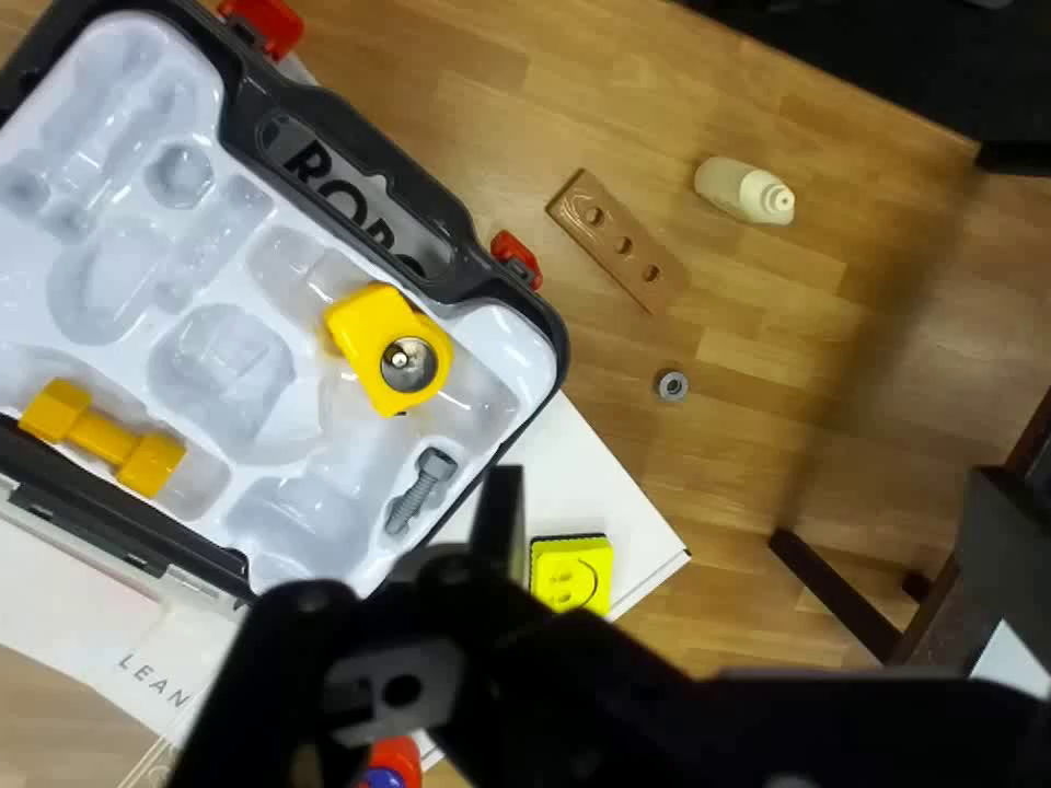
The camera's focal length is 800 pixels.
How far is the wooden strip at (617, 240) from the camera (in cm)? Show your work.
Real span ≈ 11.8 cm
Endpoints: (564, 188), (675, 297)
Span in the image = √((675 − 564)² + (297 − 188)²) = 156 px
Depth = focal length × real span / span in the image = 800 × 11.8 / 156 = 60.5 cm
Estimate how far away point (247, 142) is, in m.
0.37
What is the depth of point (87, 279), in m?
0.38
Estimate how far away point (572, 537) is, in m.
0.52
